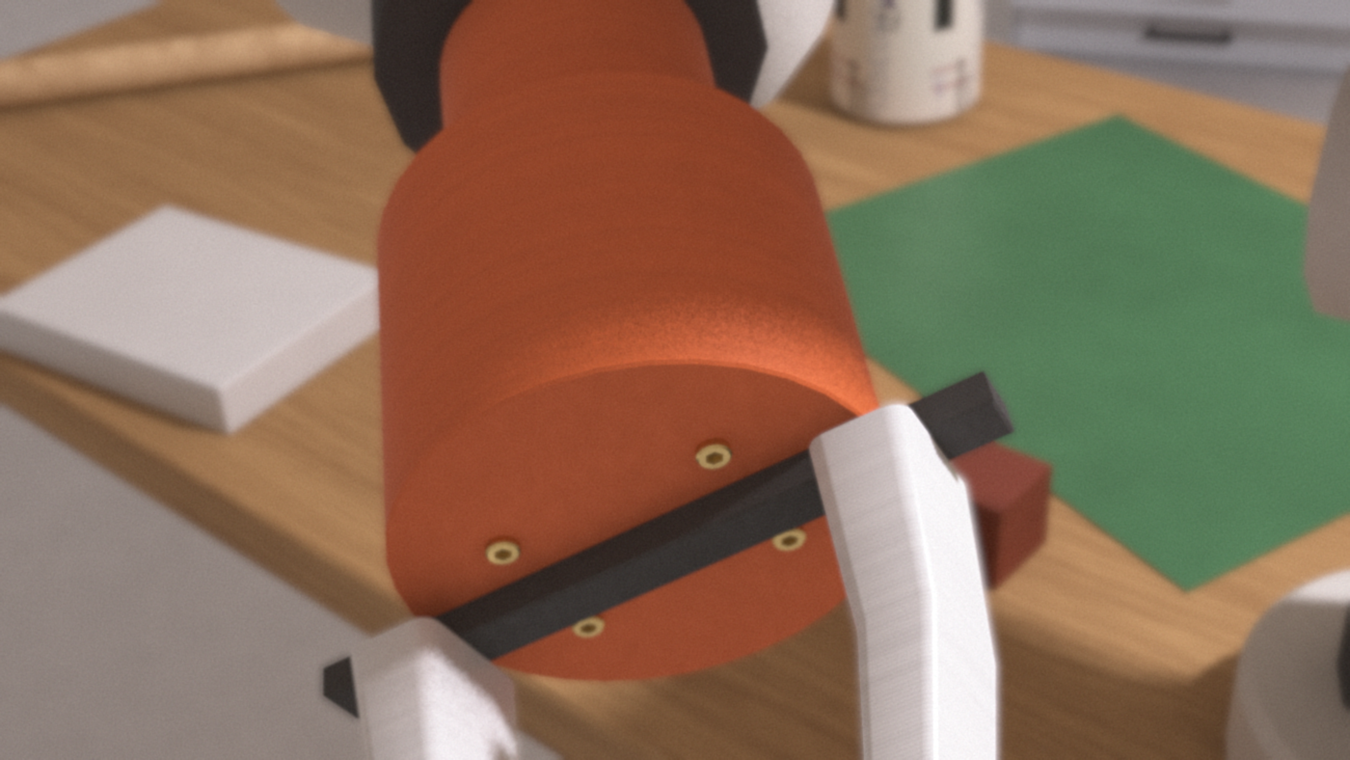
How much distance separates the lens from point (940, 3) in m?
0.85

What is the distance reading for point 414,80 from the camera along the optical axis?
32.3cm

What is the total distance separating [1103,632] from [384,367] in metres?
0.36

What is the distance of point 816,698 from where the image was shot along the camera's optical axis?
0.55 meters

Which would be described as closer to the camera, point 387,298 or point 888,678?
point 888,678

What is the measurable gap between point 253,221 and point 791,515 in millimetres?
644

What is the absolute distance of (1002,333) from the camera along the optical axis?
0.72m

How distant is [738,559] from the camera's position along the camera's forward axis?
0.26 metres

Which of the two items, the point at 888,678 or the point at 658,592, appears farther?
the point at 658,592

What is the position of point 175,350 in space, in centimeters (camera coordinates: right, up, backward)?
(-19.9, 1.2, -69.9)

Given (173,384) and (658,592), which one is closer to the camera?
(658,592)

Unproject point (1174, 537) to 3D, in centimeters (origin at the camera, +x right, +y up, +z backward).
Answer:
(17.1, -5.4, -60.1)

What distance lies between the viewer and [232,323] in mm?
715

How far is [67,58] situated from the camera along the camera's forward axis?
961 millimetres

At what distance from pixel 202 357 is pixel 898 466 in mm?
520

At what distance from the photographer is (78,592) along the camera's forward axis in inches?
67.90

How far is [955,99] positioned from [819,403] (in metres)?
0.68
